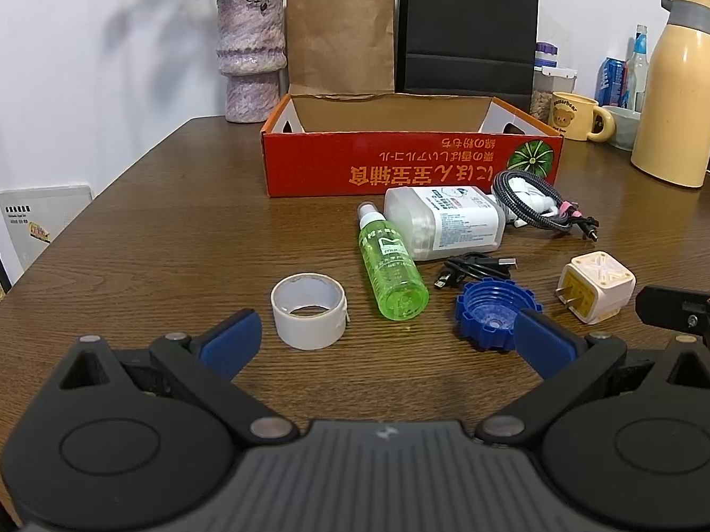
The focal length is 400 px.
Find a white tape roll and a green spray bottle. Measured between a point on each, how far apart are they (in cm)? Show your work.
White tape roll: pixel (309, 290), depth ≈ 24.6 cm
Green spray bottle: pixel (401, 294), depth ≈ 23.8 cm
Offset in the image plane ≈ 5.8 cm
Depth offset = 24.6 - 23.8 = 0.8 cm
Distance = √(offset in the image plane² + depth offset²) = √(5.8² + 0.8²) = 5.9 cm
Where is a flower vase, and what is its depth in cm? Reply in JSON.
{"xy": [250, 50], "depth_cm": 61.5}
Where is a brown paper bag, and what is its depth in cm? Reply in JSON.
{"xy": [339, 24], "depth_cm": 67.2}
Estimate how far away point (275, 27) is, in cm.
63.3
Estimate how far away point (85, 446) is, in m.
0.042
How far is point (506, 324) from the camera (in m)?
0.230
